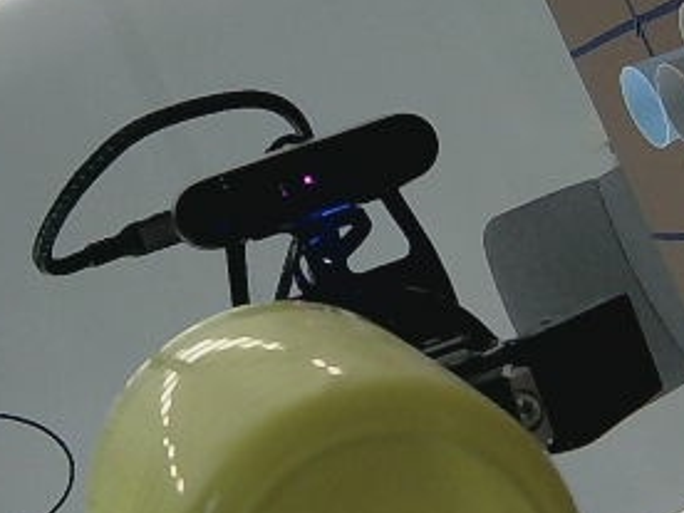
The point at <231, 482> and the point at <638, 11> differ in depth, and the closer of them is the point at <231, 482>.
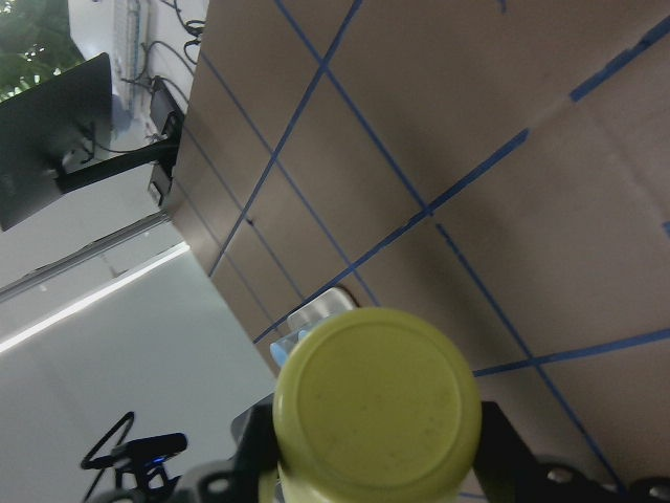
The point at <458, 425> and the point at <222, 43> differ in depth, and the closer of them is the point at <458, 425>.
